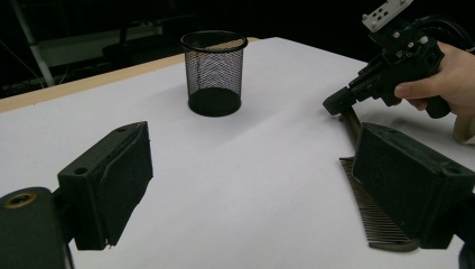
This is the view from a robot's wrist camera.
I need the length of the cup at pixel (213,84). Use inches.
I make the cup at pixel (213,84) about 5.0 inches.
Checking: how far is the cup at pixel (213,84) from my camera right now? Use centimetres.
32.6 centimetres.
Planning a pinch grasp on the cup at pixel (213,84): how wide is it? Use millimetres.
75 millimetres wide.
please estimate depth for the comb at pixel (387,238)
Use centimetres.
Maybe 21.4 centimetres.
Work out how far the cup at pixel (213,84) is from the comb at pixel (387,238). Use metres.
It's about 0.255 metres.
